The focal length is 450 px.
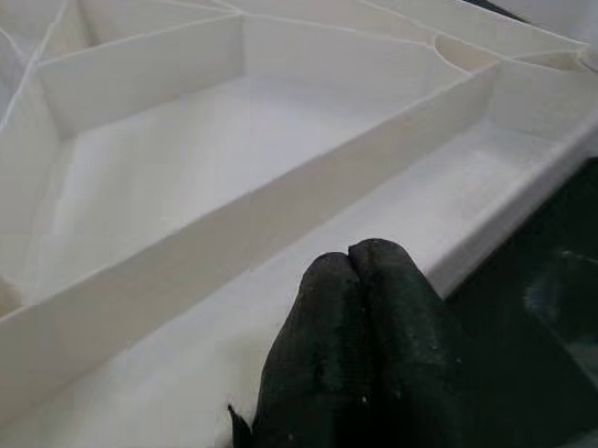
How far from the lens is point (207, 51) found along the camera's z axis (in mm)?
222

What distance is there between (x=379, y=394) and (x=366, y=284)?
21 mm

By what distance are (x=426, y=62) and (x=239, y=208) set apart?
0.131 metres

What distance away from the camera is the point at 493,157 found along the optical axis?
18.9 cm

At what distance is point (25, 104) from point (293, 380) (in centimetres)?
15.4

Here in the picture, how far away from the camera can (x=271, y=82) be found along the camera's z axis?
0.237 meters

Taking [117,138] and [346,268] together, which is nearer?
[346,268]

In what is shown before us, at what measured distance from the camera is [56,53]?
0.198 metres

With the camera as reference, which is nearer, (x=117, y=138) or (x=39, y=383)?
(x=39, y=383)

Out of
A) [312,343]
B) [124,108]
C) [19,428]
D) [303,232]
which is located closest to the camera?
[312,343]

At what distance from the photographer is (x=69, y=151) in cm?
19.1

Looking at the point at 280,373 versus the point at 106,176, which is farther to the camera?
the point at 106,176

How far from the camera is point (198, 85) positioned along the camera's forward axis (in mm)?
228

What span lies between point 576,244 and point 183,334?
5.79 inches

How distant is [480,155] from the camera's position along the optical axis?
18.9cm

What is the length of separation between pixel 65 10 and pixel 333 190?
16.5 centimetres

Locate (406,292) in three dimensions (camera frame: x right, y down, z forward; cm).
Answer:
(1.7, 1.1, 7.1)

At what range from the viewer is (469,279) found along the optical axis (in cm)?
15.3

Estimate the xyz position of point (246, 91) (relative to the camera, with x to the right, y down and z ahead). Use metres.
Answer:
(-0.027, -0.068, 0.231)

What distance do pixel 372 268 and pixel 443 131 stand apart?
0.422 feet

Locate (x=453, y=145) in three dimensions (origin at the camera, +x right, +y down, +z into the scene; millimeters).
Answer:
(68, -35, 194)

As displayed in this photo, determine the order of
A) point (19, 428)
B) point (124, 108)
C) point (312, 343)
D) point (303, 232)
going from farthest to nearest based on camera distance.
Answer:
point (124, 108) → point (303, 232) → point (19, 428) → point (312, 343)

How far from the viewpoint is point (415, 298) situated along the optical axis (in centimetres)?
6.9
